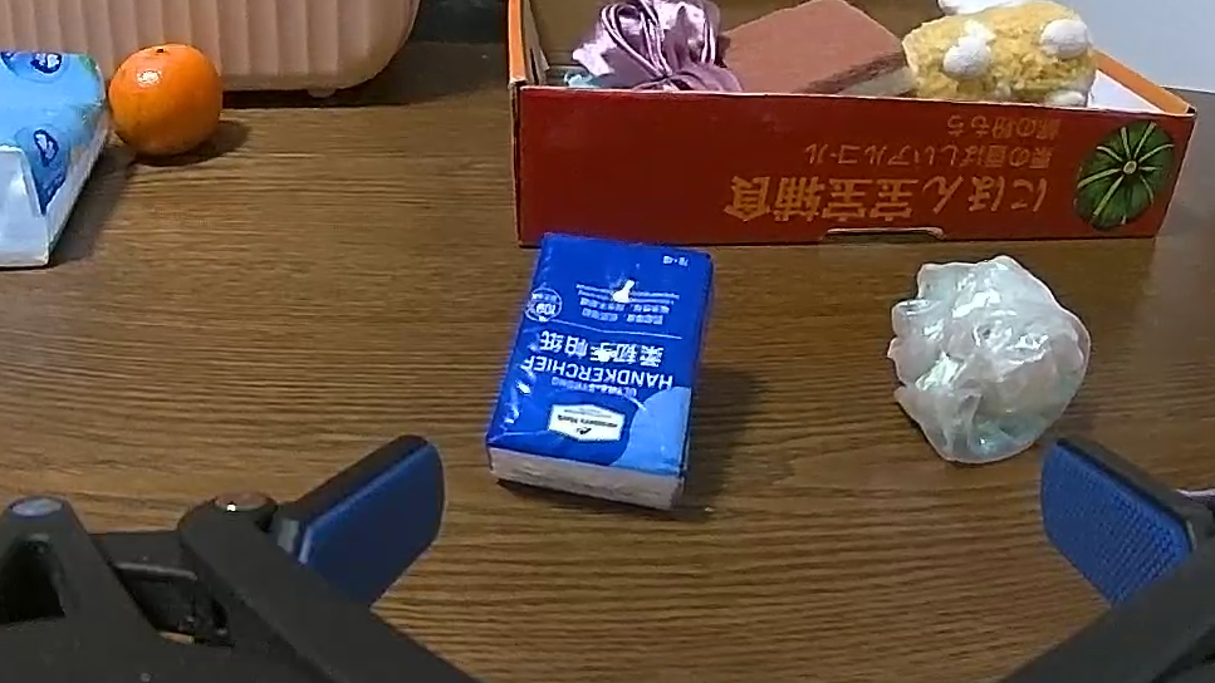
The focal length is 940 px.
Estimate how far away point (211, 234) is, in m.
0.363
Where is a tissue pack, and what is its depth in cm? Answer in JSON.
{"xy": [607, 369], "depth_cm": 25.7}
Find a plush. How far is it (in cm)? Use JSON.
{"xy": [1003, 49], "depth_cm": 41.9}
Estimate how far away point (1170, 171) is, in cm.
44.7
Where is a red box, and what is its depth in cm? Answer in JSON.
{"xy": [839, 181], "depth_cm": 40.2}
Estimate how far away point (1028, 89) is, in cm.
42.2
